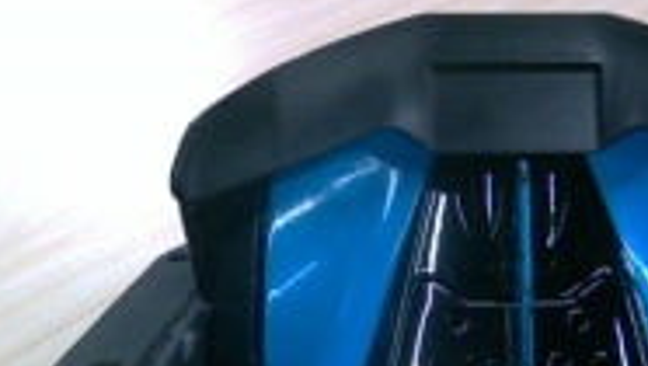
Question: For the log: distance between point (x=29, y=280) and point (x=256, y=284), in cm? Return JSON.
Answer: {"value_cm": 22.1}

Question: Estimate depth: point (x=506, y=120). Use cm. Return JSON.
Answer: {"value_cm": 7.5}

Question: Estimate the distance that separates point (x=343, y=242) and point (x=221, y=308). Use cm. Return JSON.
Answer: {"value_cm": 1.5}

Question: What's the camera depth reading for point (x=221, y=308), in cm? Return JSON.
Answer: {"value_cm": 8.1}

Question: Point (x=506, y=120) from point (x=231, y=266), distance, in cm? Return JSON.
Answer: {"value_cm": 3.2}

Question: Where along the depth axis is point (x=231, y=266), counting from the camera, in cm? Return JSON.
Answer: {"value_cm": 8.0}

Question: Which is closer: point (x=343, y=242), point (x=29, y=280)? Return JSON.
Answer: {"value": "point (x=343, y=242)"}

